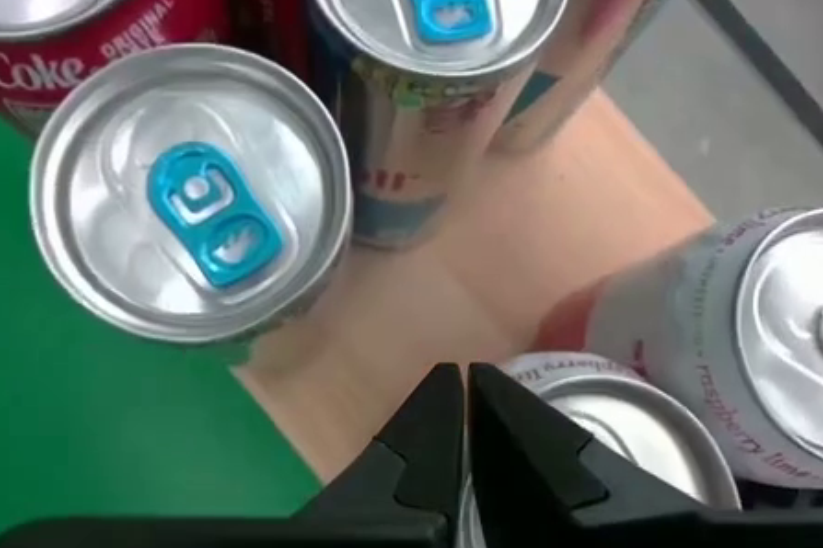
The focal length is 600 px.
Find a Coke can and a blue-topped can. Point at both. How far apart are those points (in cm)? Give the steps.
Coke can: pixel (19, 26), depth ≈ 11.1 cm
Blue-topped can: pixel (194, 192), depth ≈ 10.0 cm
Gap in the image plane ≈ 5.0 cm
Depth gap = 11.1 − 10.0 = 1.1 cm
Total distance = √(gap in the image plane² + depth gap²) = √(5.0² + 1.1²) = 5.1 cm
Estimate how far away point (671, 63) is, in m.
1.423
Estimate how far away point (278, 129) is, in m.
0.105
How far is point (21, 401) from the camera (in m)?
0.307
